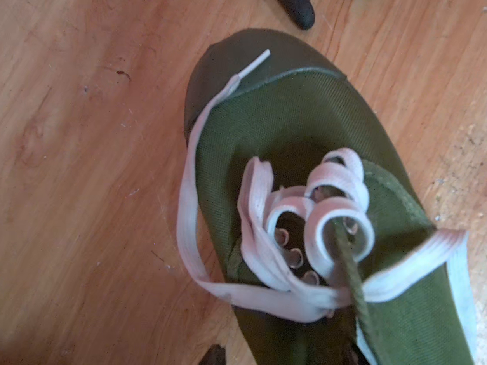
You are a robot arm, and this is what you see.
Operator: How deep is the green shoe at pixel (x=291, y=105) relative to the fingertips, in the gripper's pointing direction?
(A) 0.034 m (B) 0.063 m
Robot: B
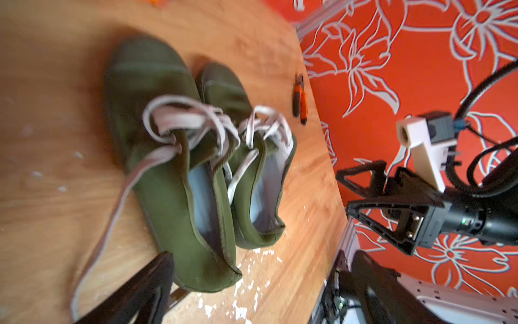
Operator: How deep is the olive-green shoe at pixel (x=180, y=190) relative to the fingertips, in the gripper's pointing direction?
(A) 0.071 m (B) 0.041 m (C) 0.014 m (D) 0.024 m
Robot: A
